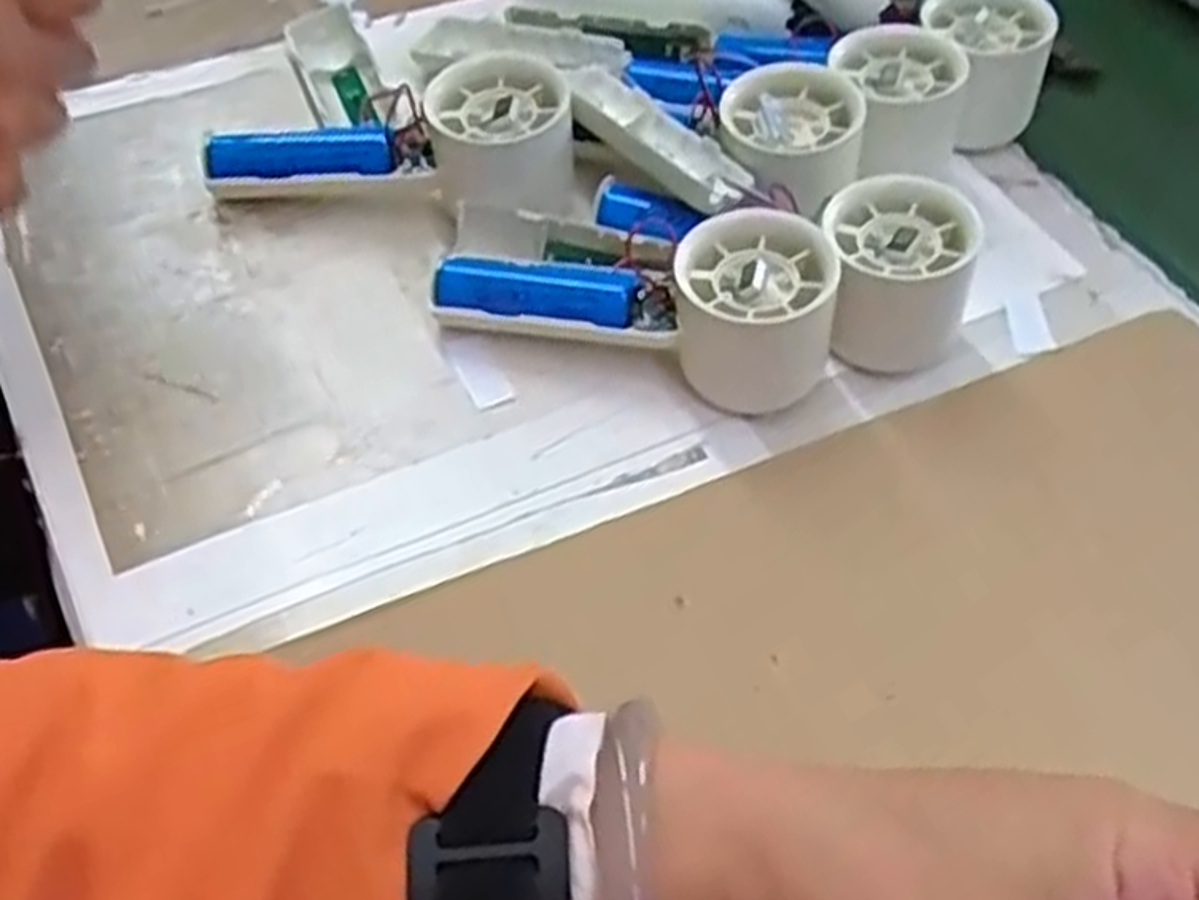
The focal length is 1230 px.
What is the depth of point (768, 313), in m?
0.427
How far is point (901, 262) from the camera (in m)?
0.441
